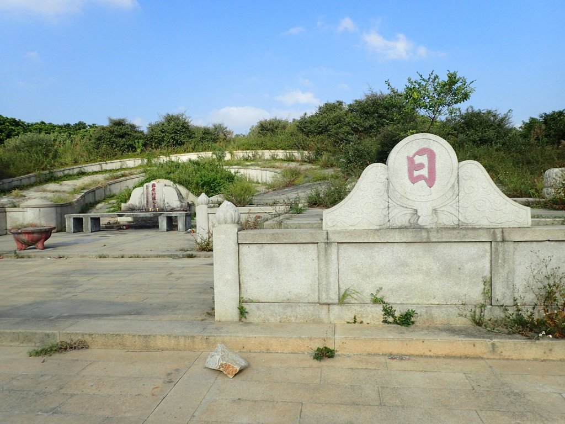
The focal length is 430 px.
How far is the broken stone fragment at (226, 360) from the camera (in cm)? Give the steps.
Edges: (209, 352), (239, 372)
Physical size ≈ 29.9 cm
Apparent size = √((239 − 209)² + (372 − 352)²) = 36 px
Depth = focal length × physical size / apparent size = 430 × 29.9 / 36 = 357.1 cm
